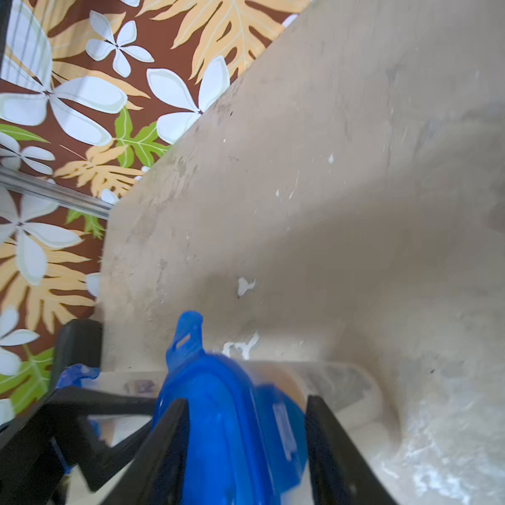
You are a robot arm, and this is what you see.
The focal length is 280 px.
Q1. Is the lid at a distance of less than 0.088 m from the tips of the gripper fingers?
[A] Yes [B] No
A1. [A]

